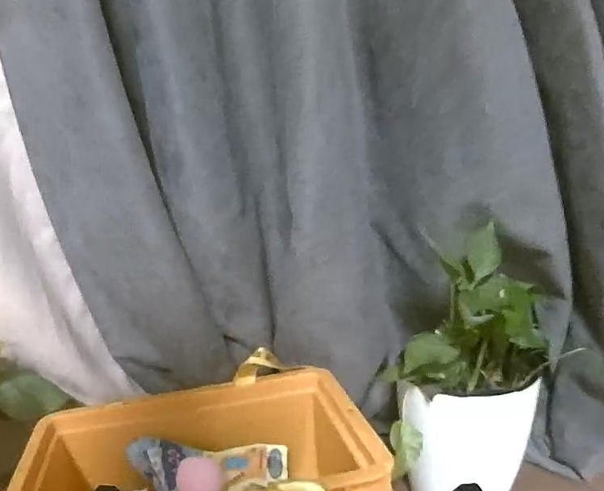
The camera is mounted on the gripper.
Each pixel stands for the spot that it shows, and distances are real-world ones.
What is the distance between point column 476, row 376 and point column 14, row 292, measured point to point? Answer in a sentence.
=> That's roughly 449 mm.
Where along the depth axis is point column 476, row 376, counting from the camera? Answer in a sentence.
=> Its depth is about 400 mm.
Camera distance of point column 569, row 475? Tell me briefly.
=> Maybe 452 mm.
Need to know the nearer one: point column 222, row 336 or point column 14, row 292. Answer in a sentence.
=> Point column 14, row 292 is in front.
